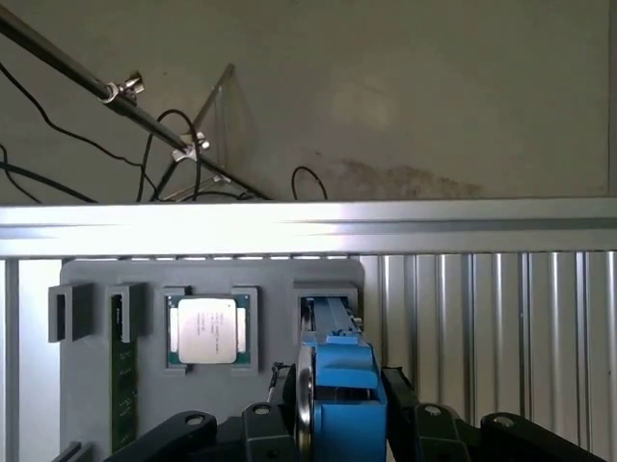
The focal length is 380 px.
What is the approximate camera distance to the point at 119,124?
1.112 meters

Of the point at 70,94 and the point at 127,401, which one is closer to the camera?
the point at 127,401

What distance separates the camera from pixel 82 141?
1.113m

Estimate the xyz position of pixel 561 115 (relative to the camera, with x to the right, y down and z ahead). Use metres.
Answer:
(0.754, -0.358, 1.114)

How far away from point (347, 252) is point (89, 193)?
108.4cm

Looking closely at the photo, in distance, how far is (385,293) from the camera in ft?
0.868

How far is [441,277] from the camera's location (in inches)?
10.44

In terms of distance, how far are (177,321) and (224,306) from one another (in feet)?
0.104

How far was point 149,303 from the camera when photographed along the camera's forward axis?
0.254m

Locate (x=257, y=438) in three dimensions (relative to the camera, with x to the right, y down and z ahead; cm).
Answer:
(-1.1, 4.3, 8.0)

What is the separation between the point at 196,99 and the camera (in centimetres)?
110.2

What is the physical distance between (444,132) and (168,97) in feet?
2.683

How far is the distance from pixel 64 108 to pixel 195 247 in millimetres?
1140

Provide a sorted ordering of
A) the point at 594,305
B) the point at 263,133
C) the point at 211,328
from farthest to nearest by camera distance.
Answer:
the point at 263,133, the point at 594,305, the point at 211,328

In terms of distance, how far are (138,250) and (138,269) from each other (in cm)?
1.4

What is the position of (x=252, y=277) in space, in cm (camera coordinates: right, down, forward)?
(-3.8, 2.9, 25.6)

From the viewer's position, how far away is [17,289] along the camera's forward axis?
0.265m

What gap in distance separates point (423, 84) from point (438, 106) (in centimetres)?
7.9

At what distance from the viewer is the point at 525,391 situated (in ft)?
0.867

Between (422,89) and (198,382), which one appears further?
(422,89)

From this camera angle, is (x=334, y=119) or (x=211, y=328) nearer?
(x=211, y=328)

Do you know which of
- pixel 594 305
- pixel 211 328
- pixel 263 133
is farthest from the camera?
pixel 263 133

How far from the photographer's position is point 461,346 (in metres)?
0.265
